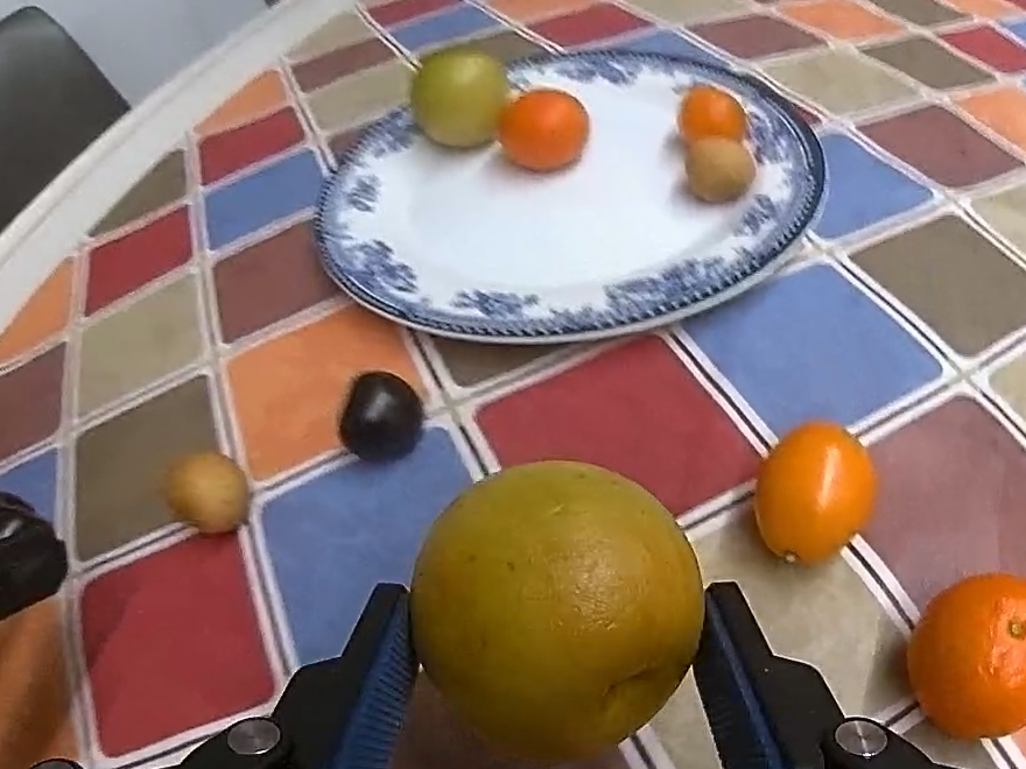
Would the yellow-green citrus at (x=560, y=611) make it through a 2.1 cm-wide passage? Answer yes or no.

No

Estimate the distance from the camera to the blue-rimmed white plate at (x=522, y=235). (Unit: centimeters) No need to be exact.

28 cm

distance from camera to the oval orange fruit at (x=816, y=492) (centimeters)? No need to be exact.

17 cm

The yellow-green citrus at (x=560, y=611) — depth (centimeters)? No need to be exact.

10 cm

